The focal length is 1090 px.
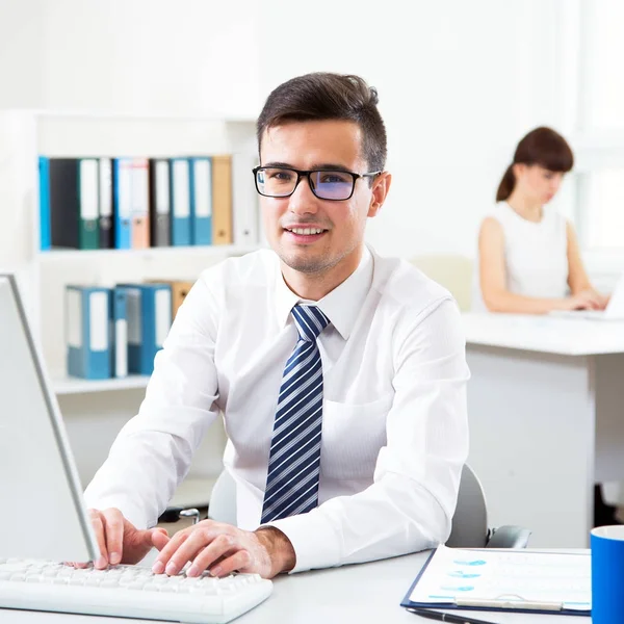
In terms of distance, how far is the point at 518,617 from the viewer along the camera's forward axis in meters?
1.11

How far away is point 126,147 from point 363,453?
2582 mm

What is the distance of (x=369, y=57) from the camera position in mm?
4805

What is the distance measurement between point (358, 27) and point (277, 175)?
330 centimetres

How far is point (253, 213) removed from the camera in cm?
393

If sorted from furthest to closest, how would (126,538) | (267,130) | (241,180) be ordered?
(241,180), (267,130), (126,538)

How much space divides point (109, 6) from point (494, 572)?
3.15m

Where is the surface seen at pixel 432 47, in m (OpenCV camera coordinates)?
(0.55, -1.20, 4.95)

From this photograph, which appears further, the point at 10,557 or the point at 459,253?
the point at 459,253

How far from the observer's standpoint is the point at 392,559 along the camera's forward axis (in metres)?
1.38

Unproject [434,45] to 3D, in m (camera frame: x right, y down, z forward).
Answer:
(0.56, -1.21, 4.95)

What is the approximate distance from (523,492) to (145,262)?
5.43 feet

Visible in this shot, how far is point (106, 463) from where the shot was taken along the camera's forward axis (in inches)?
62.0

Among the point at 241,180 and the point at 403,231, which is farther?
the point at 403,231

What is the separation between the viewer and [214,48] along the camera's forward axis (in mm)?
4160

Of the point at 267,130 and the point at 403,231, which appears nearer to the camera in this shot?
the point at 267,130

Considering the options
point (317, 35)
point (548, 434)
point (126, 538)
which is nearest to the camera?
point (126, 538)

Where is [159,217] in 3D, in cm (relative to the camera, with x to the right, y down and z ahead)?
(-52, -32, 372)

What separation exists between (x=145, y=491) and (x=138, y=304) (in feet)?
7.19

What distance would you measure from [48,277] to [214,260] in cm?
65

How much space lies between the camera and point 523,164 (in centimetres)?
420

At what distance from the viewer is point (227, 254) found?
4066 millimetres

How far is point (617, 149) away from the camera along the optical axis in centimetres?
479
